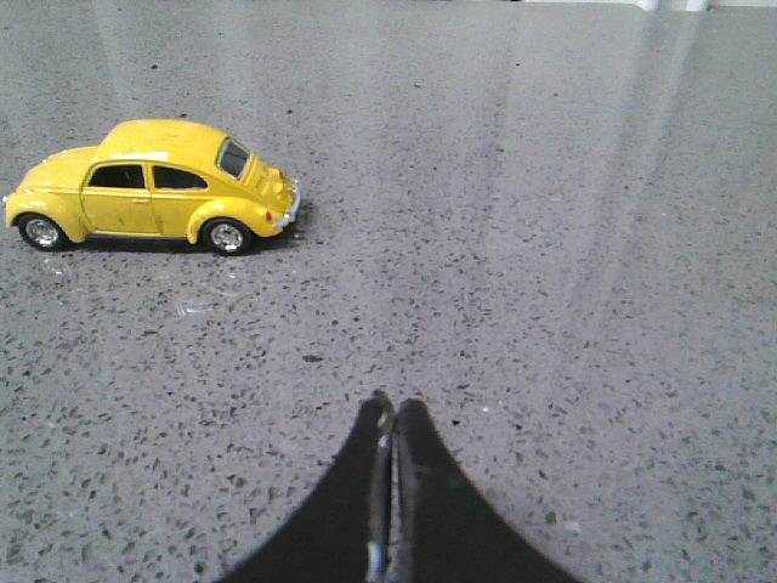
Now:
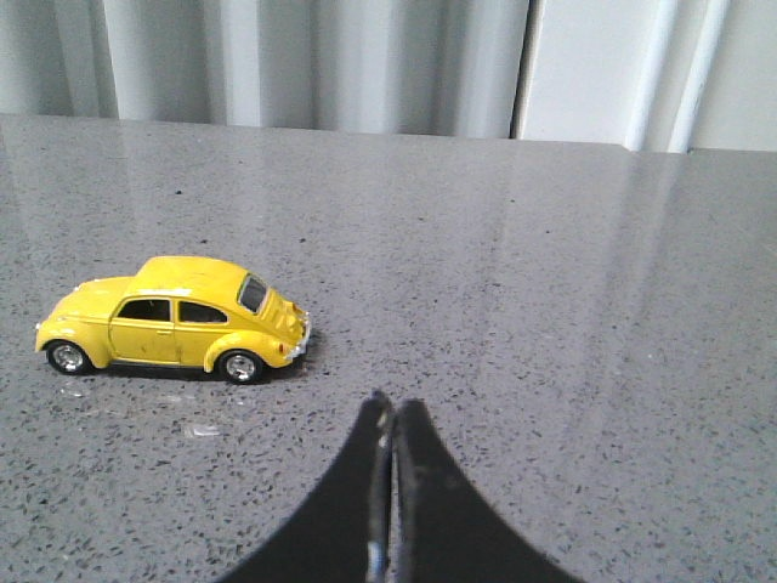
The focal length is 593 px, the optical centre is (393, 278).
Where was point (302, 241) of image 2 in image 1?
[289, 112]
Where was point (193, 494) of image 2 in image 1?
[183, 361]
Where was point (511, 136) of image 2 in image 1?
[515, 0]
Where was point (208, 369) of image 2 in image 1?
[192, 241]
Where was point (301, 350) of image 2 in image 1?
[291, 218]
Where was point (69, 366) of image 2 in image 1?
[44, 241]
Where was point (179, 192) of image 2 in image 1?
[154, 67]
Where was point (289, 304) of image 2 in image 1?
[275, 171]
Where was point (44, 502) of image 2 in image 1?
[27, 373]
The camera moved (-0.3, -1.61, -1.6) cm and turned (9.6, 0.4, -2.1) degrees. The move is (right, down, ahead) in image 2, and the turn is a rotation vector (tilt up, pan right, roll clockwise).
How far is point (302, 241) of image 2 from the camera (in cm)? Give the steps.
Same point in image 1: (289, 112)
Lens distortion: small
With the camera's turn undone = (289, 112) rotated by (-9.6, -0.4, 2.1) degrees = (292, 212)
Parallax in y = 212 - 241 = -29 px
Pixels from centre = 212 - 278 = -66 px
Depth = (focal length · move down - pixels from centre · move ahead) / parallax = (593 · (-1.61) - (-66) · (-1.6)) / (-29) = (-954.73 - 105.6) / (-29) = -1060.33 / (-29) = 36.6 cm
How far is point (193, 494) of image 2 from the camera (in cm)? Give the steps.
Same point in image 1: (183, 361)
Lens distortion: small
With the camera's turn undone = (183, 361) rotated by (-9.6, -0.4, 2.1) degrees = (165, 458)
Parallax in y = 458 - 494 = -36 px
Pixels from centre = 458 - 278 = 180 px
Depth = (focal length · move down - pixels from centre · move ahead) / parallax = (593 · (-1.61) - 180 · (-1.6)) / (-36) = (-954.73 - (-288)) / (-36) = -666.73 / (-36) = 18.5 cm
